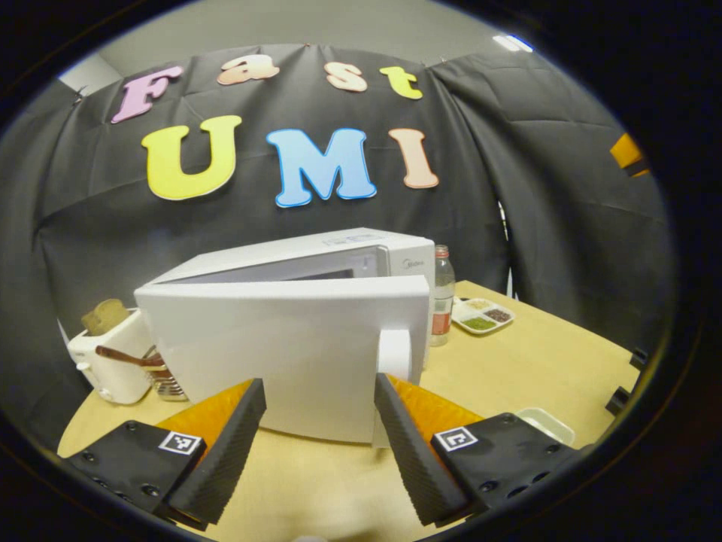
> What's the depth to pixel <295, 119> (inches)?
Depth: 27.2 in.
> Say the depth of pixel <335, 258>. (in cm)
Around 33.4 cm.
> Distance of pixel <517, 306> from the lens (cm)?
63.4 cm or so.
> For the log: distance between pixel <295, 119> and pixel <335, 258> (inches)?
That's roughly 28.7 in.
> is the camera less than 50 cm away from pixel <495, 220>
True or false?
False.
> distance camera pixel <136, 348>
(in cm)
It's about 31.1 cm away.
